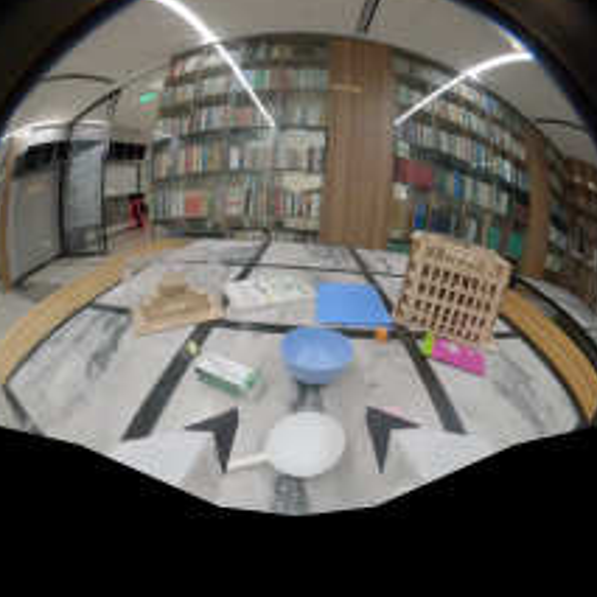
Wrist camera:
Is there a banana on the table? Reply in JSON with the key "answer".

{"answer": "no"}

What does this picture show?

A wide-angle view of a marble-patterned table with a blue bowl, a white ladle, a small box, wooden building models and other items, in front of tall bookshelves.

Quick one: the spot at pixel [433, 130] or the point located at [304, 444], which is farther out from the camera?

Probably the spot at pixel [433, 130].

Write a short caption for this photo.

A gripper reaches over a marble table holding a bowl, a ladle and wooden models.

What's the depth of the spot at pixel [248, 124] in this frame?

Somewhere near 1.99m.

